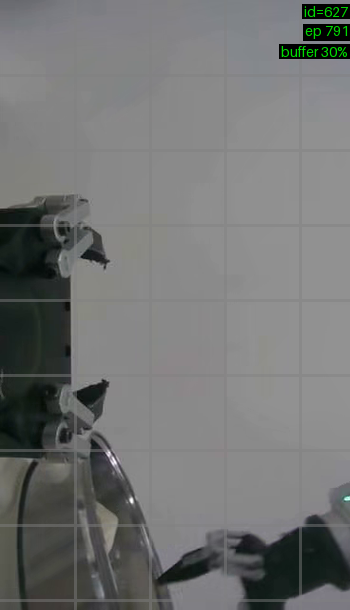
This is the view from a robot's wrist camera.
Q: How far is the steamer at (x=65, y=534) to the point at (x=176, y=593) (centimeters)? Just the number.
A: 61.8
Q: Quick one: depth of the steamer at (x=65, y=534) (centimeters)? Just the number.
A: 26.7
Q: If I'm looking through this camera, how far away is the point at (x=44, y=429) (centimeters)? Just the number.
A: 14.7
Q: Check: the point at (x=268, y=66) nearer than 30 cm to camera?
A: no
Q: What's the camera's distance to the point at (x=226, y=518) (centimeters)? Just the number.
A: 68.1
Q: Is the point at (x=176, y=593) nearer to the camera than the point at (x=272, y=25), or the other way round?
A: point at (x=272, y=25)
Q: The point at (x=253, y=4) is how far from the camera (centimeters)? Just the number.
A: 59.3
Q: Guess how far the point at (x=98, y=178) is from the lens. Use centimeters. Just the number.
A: 61.0
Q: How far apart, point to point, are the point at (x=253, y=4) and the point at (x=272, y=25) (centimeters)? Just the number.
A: 5.2
